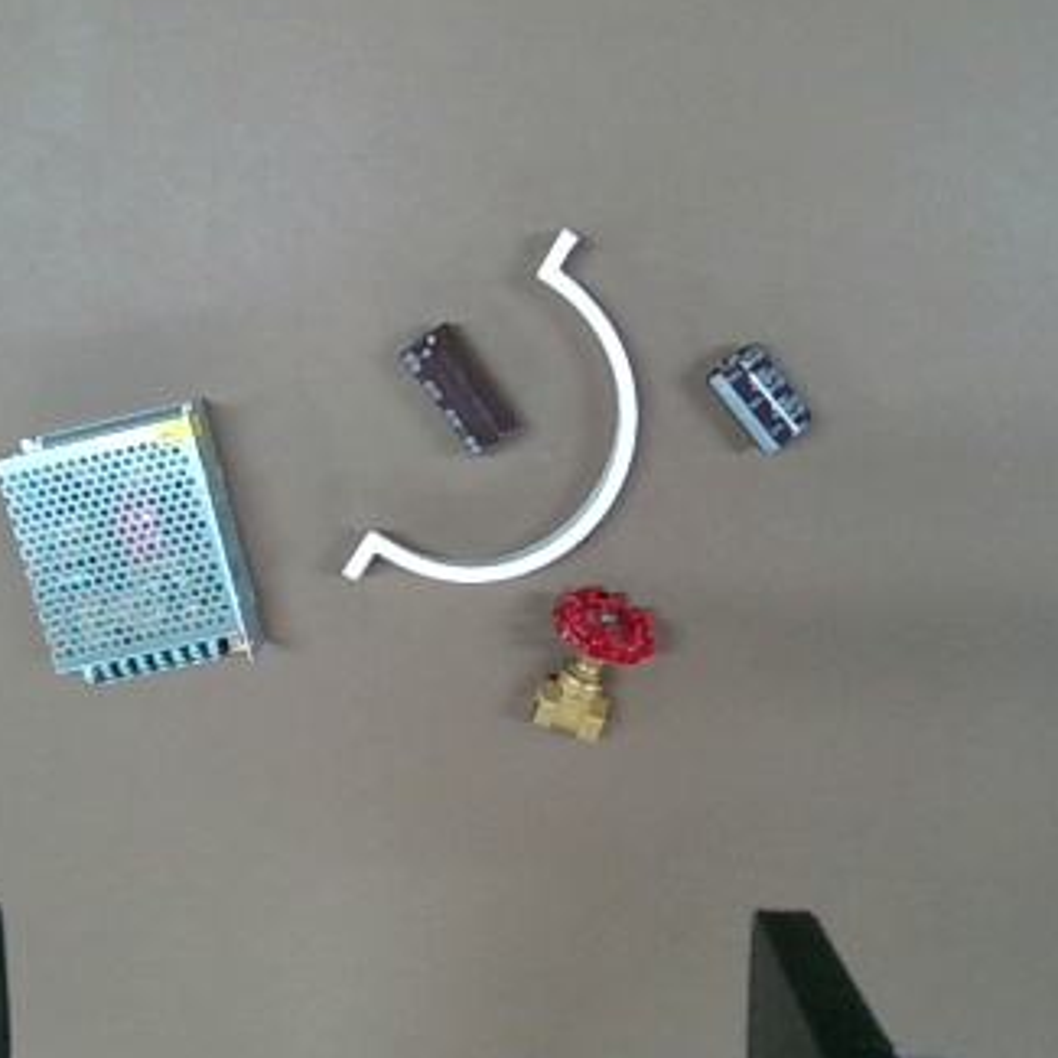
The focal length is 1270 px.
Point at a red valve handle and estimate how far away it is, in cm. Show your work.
Pixel: (616, 633)
Endpoints: (554, 609), (656, 643)
Size in the image = sqrt((656 - 554)^2 + (643 - 609)^2) = 108 px
Real size ≈ 5.2 cm
Depth = focal length * real size / size in the image = 1270 * 5.2 / 108 = 61.1 cm
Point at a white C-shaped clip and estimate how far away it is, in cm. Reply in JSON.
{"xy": [470, 571], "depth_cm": 61.8}
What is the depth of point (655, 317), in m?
0.616
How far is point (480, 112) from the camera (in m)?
0.604
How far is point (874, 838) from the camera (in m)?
0.655
